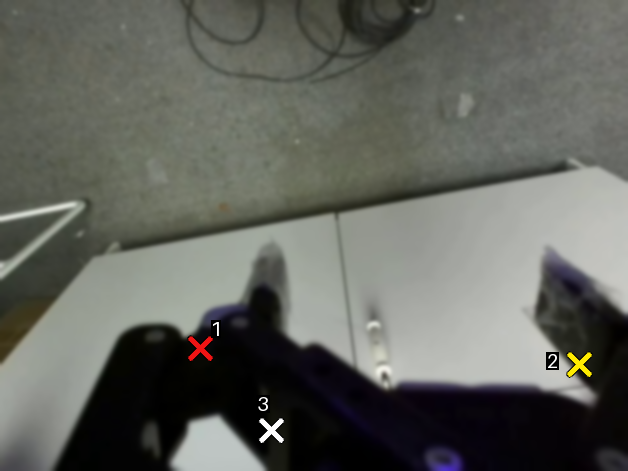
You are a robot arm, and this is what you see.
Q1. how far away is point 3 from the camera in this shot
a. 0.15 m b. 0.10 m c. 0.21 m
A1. b

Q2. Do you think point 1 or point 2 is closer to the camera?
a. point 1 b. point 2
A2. a

